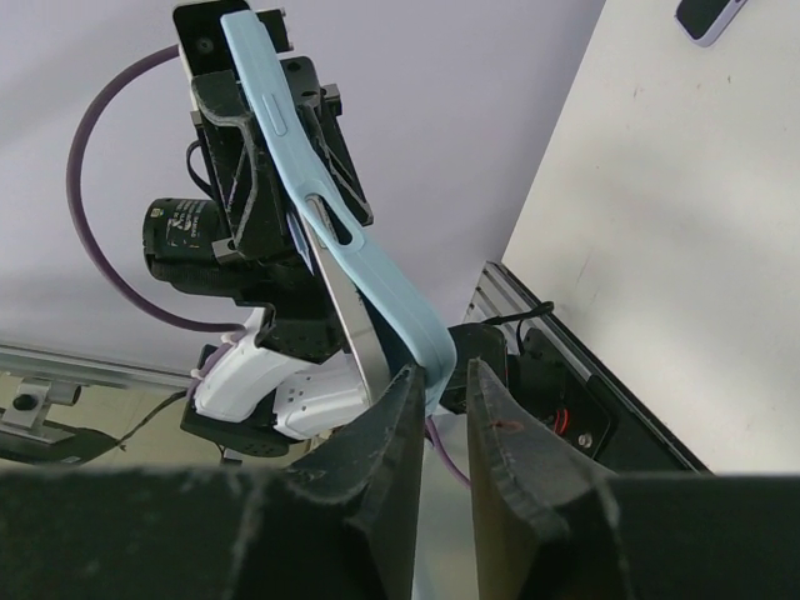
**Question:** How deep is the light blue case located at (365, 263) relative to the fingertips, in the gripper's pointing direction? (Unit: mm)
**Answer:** 22 mm

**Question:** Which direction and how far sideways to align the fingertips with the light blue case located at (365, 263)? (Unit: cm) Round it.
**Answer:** left 2 cm

